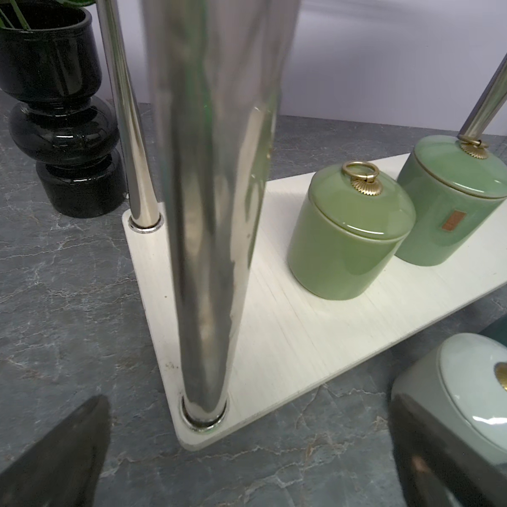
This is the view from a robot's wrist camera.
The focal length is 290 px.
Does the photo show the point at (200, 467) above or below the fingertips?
below
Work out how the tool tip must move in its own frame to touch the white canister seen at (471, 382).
0.147 m to the right / 0.065 m down / 0.064 m forward
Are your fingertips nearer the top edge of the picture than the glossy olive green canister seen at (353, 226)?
no
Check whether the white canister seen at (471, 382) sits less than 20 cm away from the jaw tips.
yes
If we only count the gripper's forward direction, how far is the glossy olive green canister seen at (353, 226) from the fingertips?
0.104 m
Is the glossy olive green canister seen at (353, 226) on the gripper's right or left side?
right
